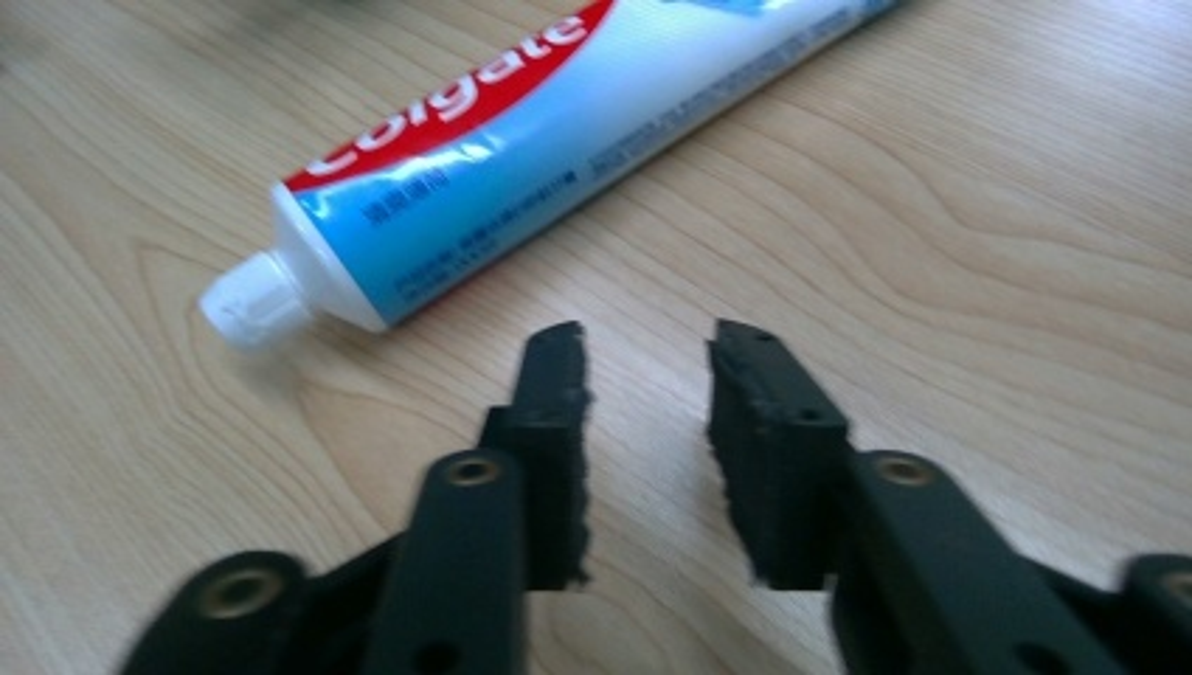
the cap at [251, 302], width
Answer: 1.8 centimeters
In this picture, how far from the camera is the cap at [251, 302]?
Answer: 12.4 centimeters
